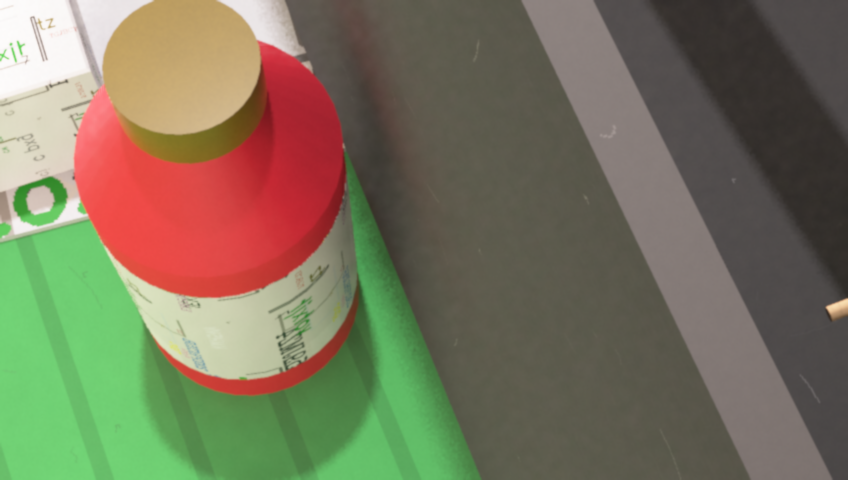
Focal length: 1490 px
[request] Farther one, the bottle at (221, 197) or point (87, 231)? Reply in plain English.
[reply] Between point (87, 231) and the bottle at (221, 197), the one that lies farther from the camera is point (87, 231).
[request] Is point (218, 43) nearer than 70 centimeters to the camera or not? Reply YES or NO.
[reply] YES.
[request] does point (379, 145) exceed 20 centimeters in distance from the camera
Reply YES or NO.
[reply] YES.
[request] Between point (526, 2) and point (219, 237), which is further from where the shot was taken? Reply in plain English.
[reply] Between point (219, 237) and point (526, 2), the one lying at greater depth is point (219, 237).
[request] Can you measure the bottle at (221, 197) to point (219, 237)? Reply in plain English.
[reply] The real-world distance between the bottle at (221, 197) and point (219, 237) is approximately 1.0 centimeters.
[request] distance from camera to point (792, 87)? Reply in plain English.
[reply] From the lens, point (792, 87) is about 41.8 centimeters away.
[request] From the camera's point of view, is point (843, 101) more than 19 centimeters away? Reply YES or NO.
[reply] YES.
